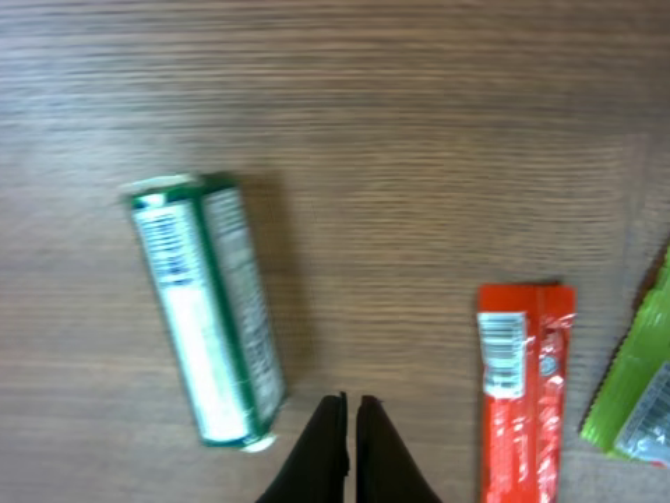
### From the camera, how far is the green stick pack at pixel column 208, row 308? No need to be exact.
Around 0.15 meters.

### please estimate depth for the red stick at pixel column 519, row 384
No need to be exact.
It's about 0.17 meters away.

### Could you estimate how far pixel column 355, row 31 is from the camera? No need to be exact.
About 0.15 meters.

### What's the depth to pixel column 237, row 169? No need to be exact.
It's about 0.17 meters away.

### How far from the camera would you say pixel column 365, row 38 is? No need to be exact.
It's about 0.15 meters away.

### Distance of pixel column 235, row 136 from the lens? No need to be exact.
Roughly 0.17 meters from the viewpoint.

